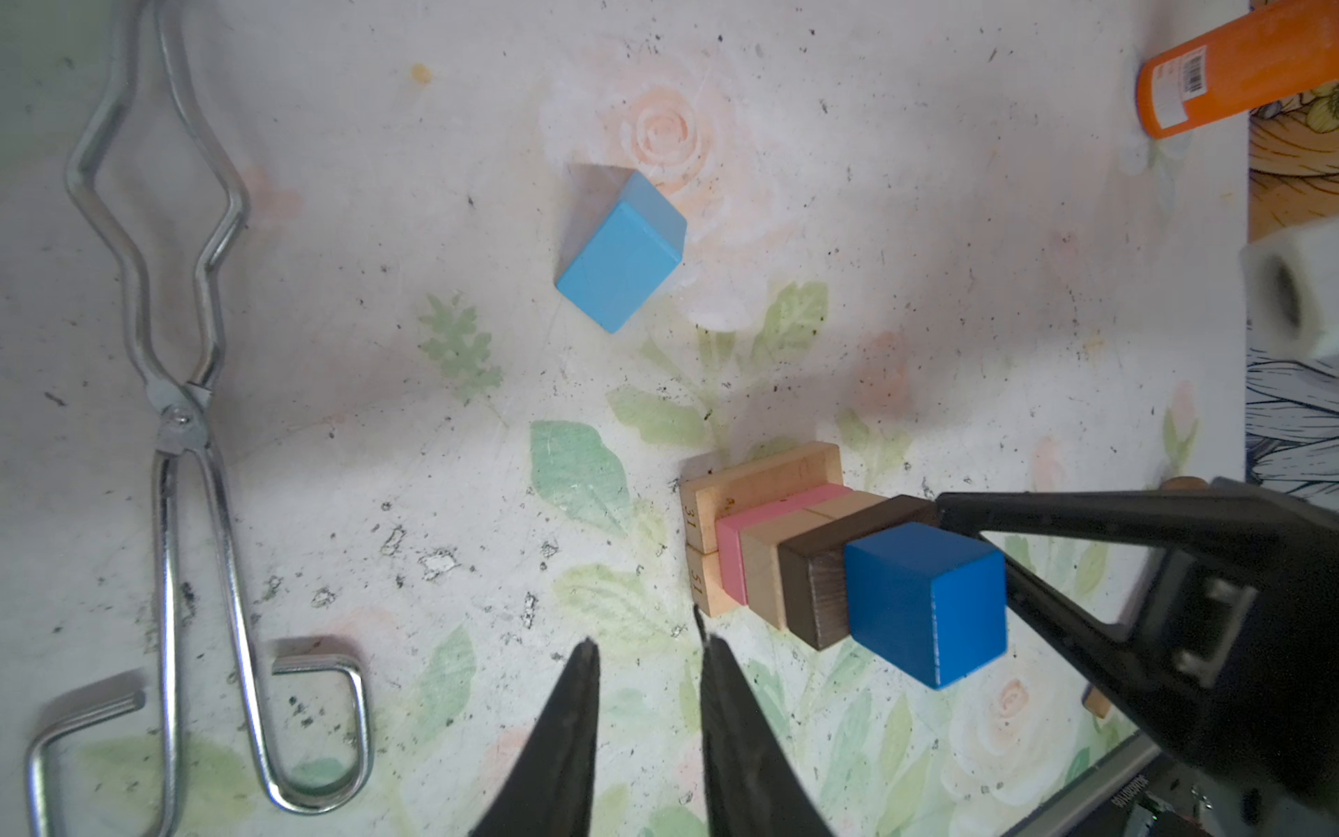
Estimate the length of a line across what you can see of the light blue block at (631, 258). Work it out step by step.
Physical span ≈ 2.7 cm
Endpoints: (597, 230), (661, 283)
Span in pixels = √((661 − 597)² + (283 − 230)²) = 83 px
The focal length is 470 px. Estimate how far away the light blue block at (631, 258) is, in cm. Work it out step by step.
Depth = focal length × physical span / span in pixels = 470 × 2.7 / 83 = 15.3 cm
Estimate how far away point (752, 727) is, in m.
0.070
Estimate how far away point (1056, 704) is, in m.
0.316
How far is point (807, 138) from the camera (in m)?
0.216
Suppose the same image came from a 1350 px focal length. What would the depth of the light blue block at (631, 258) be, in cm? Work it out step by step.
Depth = focal length × physical span / span in pixels = 1350 × 2.7 / 83 = 43.9 cm
